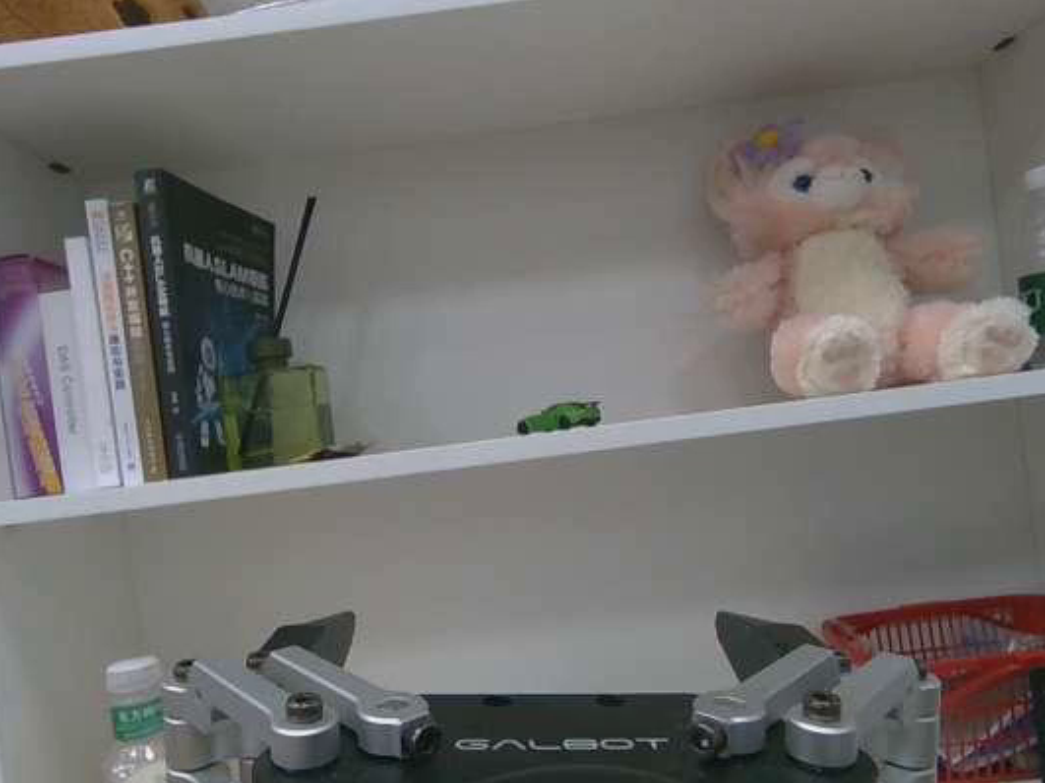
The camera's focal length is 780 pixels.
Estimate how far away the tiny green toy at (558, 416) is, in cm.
72.4
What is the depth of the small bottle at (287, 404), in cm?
69.8
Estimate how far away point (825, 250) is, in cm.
69.4
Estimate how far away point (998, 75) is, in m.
0.780
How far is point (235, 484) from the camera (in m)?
0.584
